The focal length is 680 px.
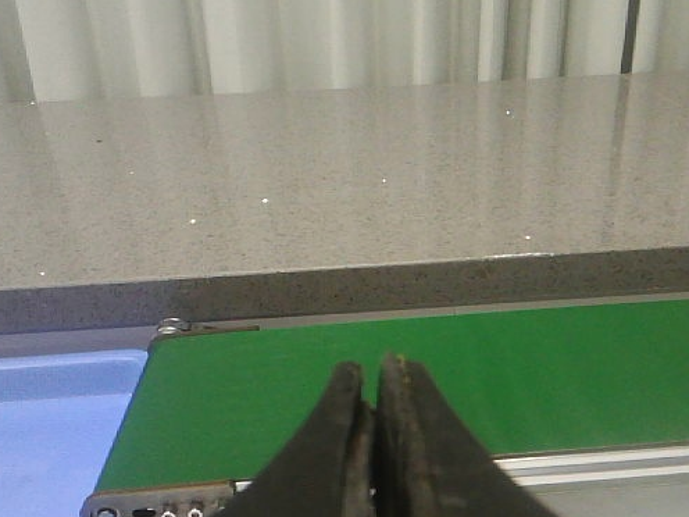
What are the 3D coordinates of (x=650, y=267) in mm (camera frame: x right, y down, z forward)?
(248, 7, 542)

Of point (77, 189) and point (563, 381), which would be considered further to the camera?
point (77, 189)

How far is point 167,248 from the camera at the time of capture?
1.946ft

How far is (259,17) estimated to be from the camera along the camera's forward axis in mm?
1103

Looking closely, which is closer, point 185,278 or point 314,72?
point 185,278

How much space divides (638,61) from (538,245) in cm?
74.4

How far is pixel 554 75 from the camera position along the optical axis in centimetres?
115.3

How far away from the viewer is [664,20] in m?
1.110

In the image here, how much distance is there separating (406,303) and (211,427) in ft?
0.655

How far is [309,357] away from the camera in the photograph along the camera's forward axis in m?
0.473

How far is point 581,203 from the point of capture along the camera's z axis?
62.6 cm

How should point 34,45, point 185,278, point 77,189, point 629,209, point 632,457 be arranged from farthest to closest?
1. point 34,45
2. point 77,189
3. point 629,209
4. point 185,278
5. point 632,457

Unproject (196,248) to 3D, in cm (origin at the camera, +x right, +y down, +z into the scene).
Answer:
(-12.6, -0.9, 59.0)

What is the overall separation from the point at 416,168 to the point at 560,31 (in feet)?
1.789

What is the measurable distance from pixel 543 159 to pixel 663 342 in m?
0.340

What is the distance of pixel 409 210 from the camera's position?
0.638m

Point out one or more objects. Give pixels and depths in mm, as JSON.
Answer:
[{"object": "blue tray", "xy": [20, 439], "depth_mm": 526}]

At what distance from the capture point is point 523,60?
1.146 metres
